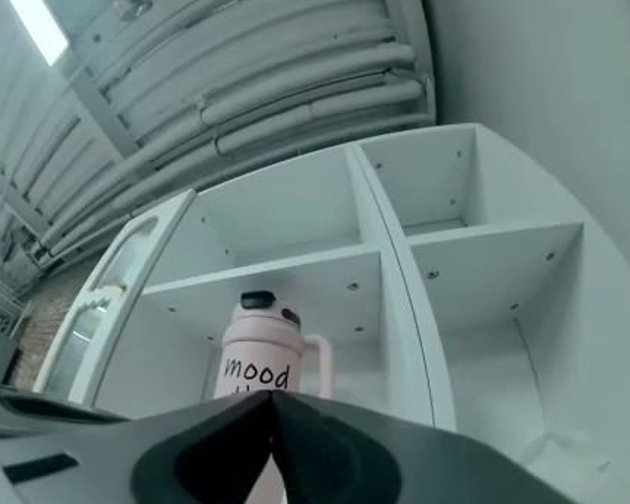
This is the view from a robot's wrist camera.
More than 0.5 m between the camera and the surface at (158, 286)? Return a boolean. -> false
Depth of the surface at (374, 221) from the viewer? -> 0.276 m
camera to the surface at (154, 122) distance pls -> 1.235 m
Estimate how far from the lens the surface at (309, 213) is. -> 0.579 m
